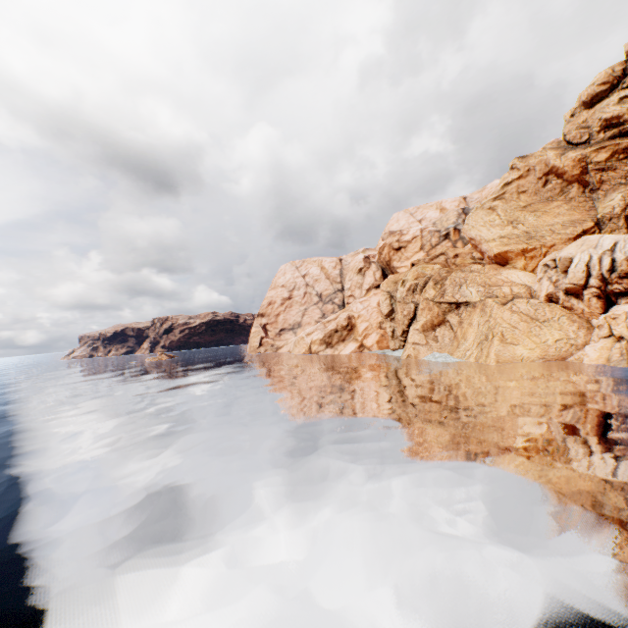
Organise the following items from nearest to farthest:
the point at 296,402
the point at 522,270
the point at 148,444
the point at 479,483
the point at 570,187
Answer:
the point at 479,483 → the point at 148,444 → the point at 296,402 → the point at 570,187 → the point at 522,270

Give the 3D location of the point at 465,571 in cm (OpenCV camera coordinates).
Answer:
(374, 636, 775)

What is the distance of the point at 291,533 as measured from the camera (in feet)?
32.0

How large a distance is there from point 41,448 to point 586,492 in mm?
28382

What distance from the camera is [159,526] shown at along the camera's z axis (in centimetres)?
1076

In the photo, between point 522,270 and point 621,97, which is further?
point 522,270

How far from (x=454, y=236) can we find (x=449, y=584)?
67.0m

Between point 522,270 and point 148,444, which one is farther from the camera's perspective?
point 522,270

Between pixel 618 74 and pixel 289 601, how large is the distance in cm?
5386

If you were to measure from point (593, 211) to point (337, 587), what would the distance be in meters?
50.2

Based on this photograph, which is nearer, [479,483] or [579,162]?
[479,483]

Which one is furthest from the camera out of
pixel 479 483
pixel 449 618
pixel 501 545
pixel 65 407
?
pixel 65 407

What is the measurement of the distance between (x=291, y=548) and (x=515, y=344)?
37041 mm

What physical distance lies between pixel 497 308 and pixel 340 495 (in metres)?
38.3

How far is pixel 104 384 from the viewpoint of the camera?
48812 mm

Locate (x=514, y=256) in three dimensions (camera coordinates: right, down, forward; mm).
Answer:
(29836, -8535, 46688)

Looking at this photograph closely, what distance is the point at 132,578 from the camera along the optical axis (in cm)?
850

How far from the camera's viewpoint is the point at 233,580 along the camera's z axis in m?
8.14

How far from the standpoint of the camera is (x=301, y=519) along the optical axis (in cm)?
1040

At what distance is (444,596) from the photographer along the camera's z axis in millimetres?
7141

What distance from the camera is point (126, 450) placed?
18281 mm

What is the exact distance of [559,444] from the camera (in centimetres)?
1409

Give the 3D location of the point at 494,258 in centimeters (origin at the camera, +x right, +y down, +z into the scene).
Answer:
(2796, -861, 4875)
